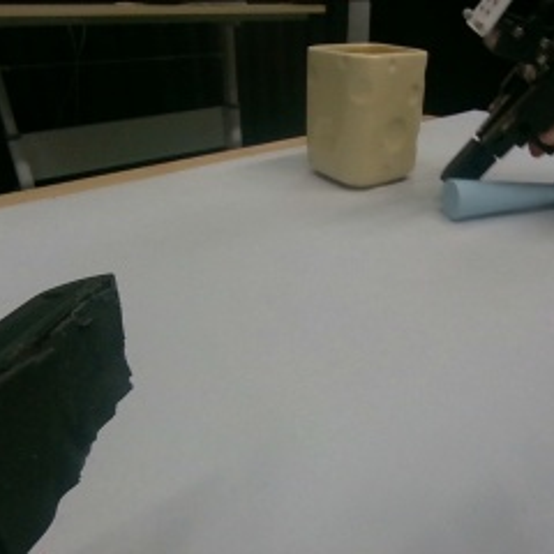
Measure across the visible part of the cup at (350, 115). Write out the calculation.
Physical span: about 9.9 cm
Endpoints: (308, 115), (421, 115)
Span in pixels = 421 - 308 = 113 px
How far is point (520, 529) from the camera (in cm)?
16.3
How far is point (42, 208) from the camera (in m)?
0.401
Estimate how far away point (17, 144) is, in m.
1.507
